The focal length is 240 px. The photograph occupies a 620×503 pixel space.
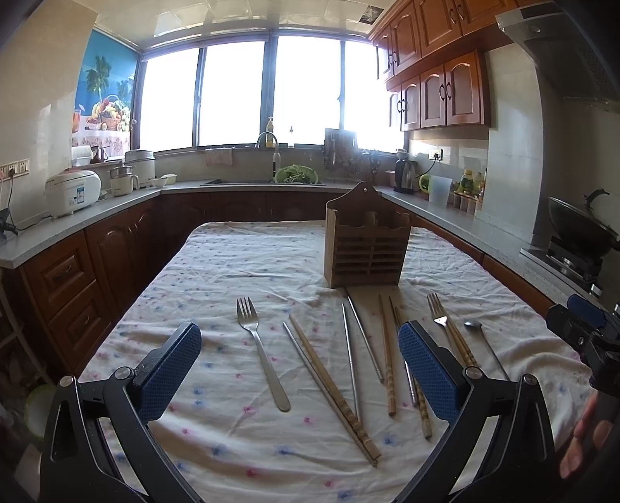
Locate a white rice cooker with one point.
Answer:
[72,192]

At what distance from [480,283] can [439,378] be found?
528 mm

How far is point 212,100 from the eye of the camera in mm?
1788

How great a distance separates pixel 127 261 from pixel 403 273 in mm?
1260

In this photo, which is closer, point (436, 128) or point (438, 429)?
point (438, 429)

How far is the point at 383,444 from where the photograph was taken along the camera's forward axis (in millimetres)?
157

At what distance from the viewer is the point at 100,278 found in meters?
0.807

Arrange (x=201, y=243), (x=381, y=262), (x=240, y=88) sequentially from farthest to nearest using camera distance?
(x=240, y=88) → (x=201, y=243) → (x=381, y=262)

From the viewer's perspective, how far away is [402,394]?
211mm

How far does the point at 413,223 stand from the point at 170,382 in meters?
1.153

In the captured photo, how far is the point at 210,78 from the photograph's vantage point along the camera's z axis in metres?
1.691

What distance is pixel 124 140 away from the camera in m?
1.629

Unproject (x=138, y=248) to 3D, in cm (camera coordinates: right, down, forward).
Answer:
(-91.1, -3.1, 115.2)

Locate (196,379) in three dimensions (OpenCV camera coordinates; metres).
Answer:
(-0.113, 0.139, 0.222)

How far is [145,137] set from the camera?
1.826 meters

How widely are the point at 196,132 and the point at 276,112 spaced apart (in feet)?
2.474

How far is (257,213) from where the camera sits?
1.451 metres

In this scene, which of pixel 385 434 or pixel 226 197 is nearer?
pixel 385 434
